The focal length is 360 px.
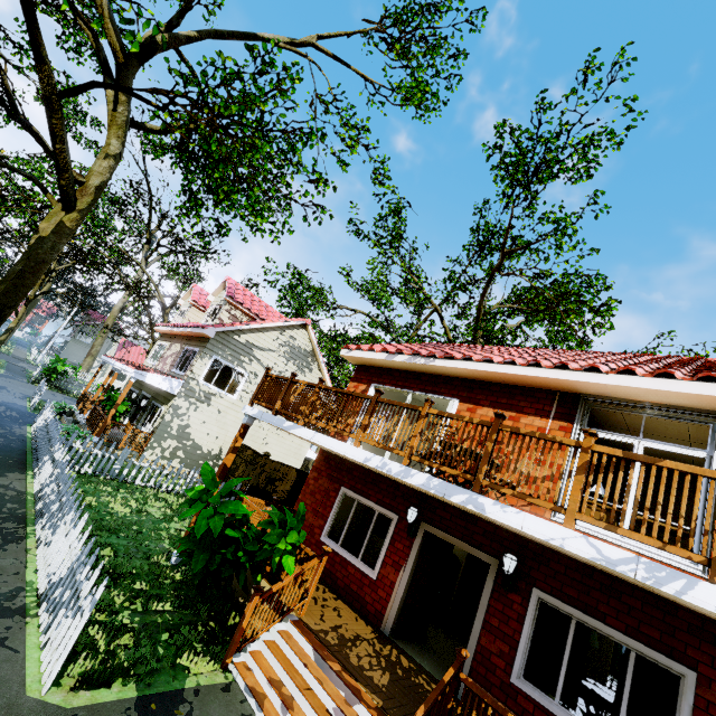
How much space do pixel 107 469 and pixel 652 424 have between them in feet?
48.8

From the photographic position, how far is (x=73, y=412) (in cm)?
1716

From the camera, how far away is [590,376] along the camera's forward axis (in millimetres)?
6484

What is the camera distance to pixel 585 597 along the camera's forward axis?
18.3 feet

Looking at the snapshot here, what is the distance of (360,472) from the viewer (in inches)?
376

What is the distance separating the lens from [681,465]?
11.1 feet

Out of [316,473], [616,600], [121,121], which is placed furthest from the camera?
[316,473]

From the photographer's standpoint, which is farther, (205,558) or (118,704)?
(205,558)

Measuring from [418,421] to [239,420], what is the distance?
14.1 metres

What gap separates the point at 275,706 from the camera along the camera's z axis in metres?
4.95

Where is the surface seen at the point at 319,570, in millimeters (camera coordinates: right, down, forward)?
(-708, 3891, 6570)

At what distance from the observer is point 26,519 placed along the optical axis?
7.34 meters

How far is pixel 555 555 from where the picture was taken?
6.07 m

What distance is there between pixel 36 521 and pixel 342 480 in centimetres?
664

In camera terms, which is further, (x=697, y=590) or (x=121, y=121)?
(x=121, y=121)

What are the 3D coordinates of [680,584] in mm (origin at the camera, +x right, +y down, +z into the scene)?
(2705, 1898, 3000)

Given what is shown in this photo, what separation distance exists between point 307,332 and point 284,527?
47.3 feet

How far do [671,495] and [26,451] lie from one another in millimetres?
15487

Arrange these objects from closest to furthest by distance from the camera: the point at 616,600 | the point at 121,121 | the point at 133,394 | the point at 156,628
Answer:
the point at 616,600, the point at 156,628, the point at 121,121, the point at 133,394

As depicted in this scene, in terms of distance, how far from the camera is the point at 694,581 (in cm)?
296

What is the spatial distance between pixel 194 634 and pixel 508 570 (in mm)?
5351

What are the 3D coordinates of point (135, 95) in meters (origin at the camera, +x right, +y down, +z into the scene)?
(-4.13, -4.87, 6.65)

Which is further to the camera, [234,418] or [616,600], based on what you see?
[234,418]
